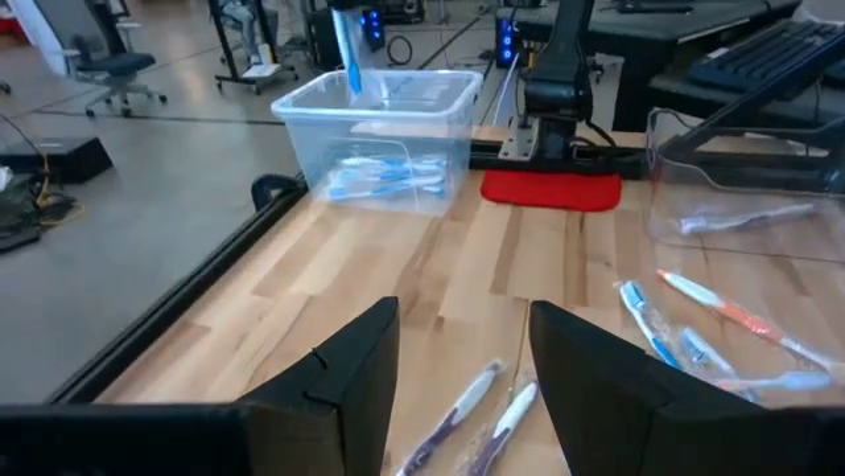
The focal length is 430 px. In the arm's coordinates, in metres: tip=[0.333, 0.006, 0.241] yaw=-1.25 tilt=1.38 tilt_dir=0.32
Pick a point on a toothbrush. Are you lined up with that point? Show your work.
Toothbrush: pixel (631, 295)
Going straight down, the gripper lands: below the picture
Offset right in the picture ≈ 0.187 m
Offset up in the picture ≈ 0.249 m
Picture right, in the arm's axes = (cos(yaw), sin(yaw)) = (cos(-1.25), sin(-1.25)) = (0.315, -0.949)
Picture up, in the arm's axes = (-sin(yaw), cos(yaw)) = (0.949, 0.315)
Move = offset right × picture right + offset up × picture up = 0.187 × (0.315, -0.949) + 0.249 × (0.949, 0.315) = (0.295, -0.099) m
New position = tip + move = (0.333, 0.006) + (0.295, -0.099) = (0.628, -0.093) m
Length of the move = √(0.295² + (-0.099)²) = 0.311 m
Lined up (within 0.02 m)? 0.311 ≥ 0.02, so no
